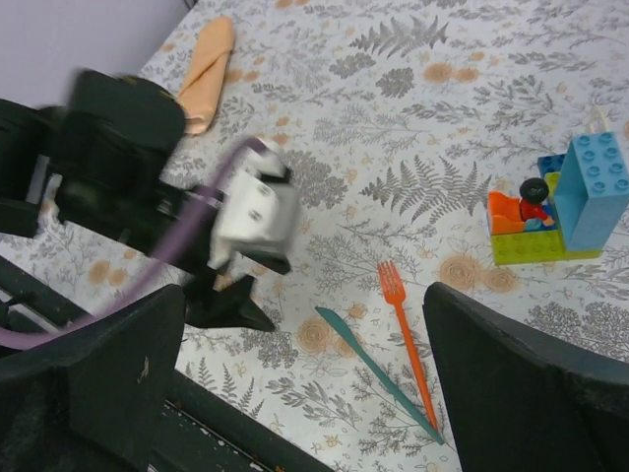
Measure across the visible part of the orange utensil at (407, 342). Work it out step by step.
True size ≈ 17.2 cm
Edges: (385, 262), (432, 426)
Size in pixels = √((432 - 385)² + (426 - 262)²) = 171 px
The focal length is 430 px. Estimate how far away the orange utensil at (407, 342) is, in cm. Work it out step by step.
Depth = focal length × true size / size in pixels = 430 × 17.2 / 171 = 43.3 cm
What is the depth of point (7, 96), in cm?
73.2
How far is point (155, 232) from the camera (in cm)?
30.4
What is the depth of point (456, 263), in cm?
46.5
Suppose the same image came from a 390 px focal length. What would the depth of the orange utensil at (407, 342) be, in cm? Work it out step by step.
Depth = focal length × true size / size in pixels = 390 × 17.2 / 171 = 39.2 cm
